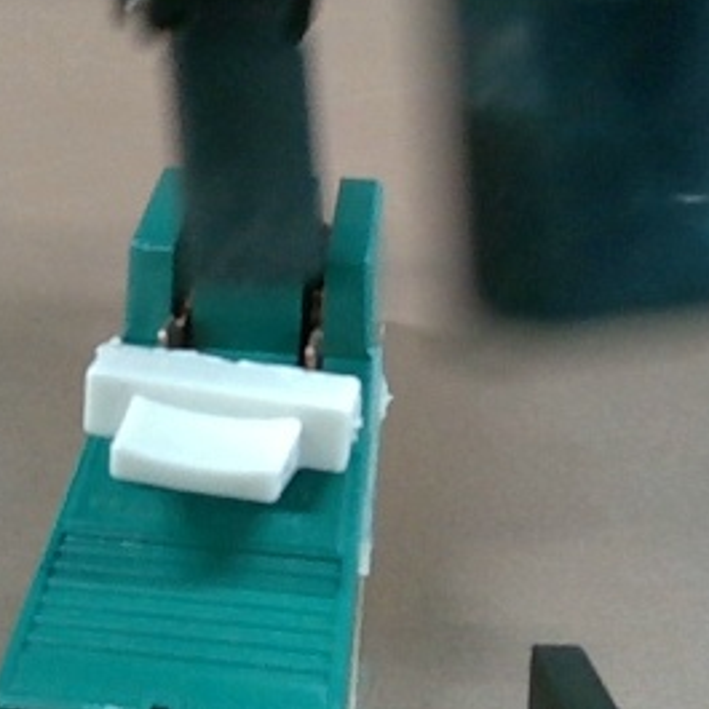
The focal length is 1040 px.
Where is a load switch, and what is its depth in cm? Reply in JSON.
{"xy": [199, 622], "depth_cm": 13.3}
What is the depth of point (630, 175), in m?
0.104
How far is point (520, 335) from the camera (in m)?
0.110
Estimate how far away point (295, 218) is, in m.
0.166
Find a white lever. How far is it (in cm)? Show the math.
Pixel: (215, 424)
Opposite edges: (84, 404), (348, 445)
Size in the image = √((348 − 84)² + (445 − 404)²) = 267 px
True size ≈ 4.1 cm
Distance = focal length × true size / size in the image = 1040 × 4.1 / 267 = 16.0 cm
